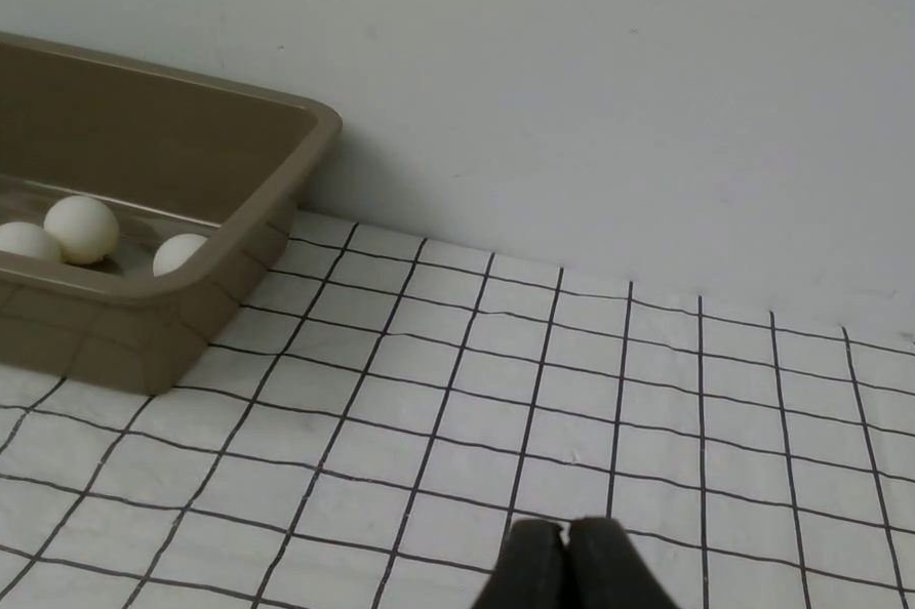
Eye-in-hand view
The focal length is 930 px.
**need width of the table tennis ball @ (79, 218)**
3.5 centimeters

**Depth of the table tennis ball @ (79, 218) from the viewer?**
About 54.1 centimeters from the camera.

